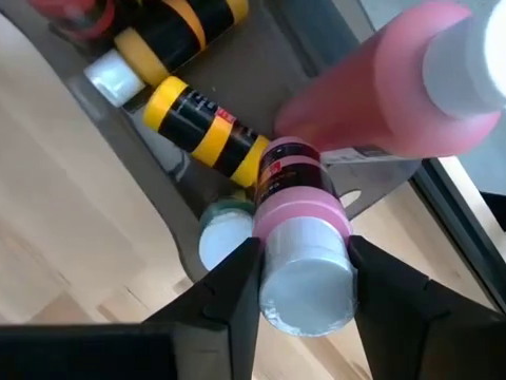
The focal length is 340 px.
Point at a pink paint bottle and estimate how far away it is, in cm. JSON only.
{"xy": [454, 67], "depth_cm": 9.0}
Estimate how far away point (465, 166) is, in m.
1.211
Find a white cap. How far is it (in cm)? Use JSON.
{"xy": [499, 58], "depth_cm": 8.1}
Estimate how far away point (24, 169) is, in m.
0.219
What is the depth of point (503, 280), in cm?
26.8
